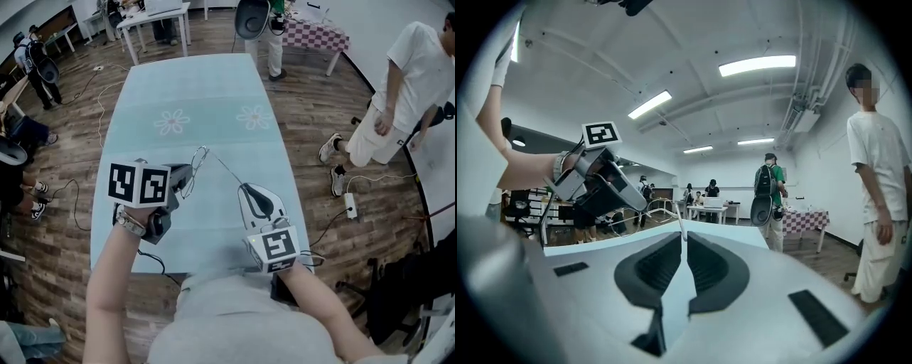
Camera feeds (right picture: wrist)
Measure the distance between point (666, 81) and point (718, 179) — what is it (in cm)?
417.4

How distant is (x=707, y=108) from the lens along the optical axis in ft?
8.454

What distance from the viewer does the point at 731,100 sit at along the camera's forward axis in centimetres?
222.9

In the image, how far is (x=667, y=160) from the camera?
17.126 ft

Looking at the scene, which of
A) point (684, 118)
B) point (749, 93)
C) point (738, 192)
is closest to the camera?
point (749, 93)

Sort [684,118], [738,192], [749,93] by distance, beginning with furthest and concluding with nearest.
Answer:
[738,192]
[684,118]
[749,93]

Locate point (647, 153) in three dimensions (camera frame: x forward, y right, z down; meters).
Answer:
(4.209, -1.488, -1.087)

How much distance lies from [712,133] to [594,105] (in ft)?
13.687

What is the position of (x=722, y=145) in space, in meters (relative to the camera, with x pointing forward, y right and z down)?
(4.547, 1.784, -1.579)

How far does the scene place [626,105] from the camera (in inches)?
106.38

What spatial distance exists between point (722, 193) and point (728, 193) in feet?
0.943

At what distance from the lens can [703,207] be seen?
2.416 metres

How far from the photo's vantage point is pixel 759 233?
0.658 meters

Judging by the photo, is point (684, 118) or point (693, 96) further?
point (684, 118)

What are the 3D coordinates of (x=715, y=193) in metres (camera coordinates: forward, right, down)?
(2.959, 0.901, 0.356)

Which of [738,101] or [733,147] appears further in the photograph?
[733,147]

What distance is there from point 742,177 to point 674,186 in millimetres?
3424

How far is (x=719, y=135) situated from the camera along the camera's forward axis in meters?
3.988

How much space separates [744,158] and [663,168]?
12.255 feet

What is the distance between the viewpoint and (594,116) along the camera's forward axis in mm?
2265

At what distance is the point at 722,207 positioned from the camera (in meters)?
2.384

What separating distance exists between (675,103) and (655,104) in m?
1.149
